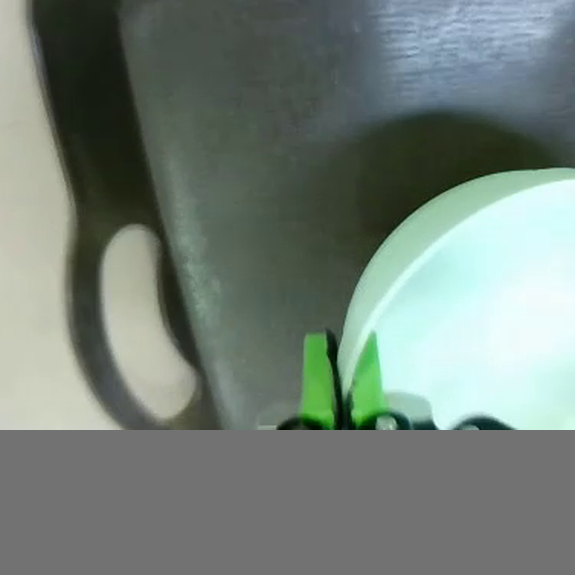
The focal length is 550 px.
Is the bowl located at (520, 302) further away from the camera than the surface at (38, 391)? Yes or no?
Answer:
No.
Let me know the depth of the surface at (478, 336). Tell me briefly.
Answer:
Roughly 18.0 cm from the viewpoint.
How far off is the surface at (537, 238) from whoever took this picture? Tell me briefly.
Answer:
Roughly 16.2 cm from the viewpoint.
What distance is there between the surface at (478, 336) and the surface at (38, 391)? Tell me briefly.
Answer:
That's roughly 17.9 cm.
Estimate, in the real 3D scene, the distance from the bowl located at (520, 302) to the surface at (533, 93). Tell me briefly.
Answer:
They're about 7.4 cm apart.
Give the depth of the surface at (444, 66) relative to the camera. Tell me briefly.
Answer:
Estimated at 17.3 cm.
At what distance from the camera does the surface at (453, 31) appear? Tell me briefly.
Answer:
It's roughly 16.7 cm from the lens.
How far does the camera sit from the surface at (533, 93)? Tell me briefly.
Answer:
That's 18.1 cm.
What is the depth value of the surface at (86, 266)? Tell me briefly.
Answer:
19.0 cm from the camera.
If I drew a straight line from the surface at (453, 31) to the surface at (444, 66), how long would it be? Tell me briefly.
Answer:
The distance is about 1.2 cm.
